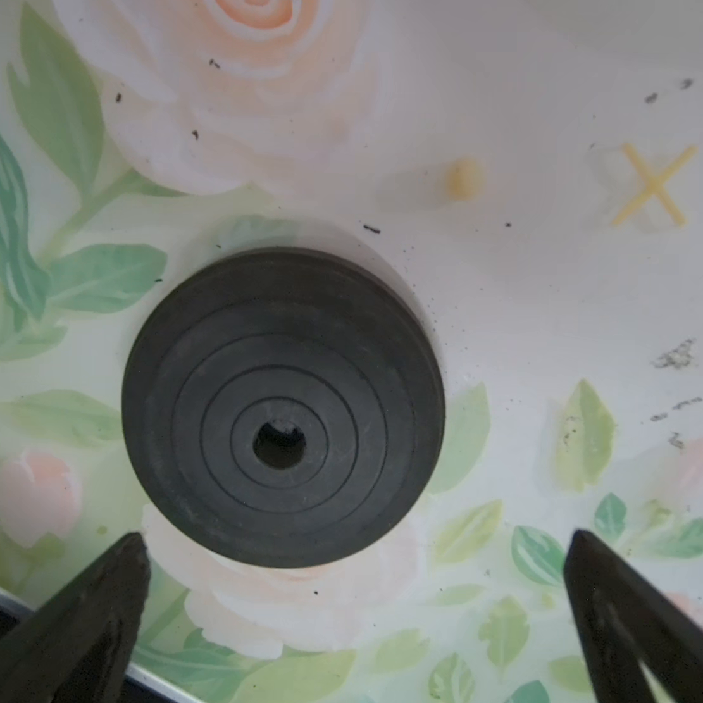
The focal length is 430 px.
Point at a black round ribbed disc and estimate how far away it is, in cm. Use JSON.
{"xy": [284, 381], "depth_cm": 13.6}
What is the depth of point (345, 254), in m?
0.15
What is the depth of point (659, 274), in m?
0.15
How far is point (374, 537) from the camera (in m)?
0.16
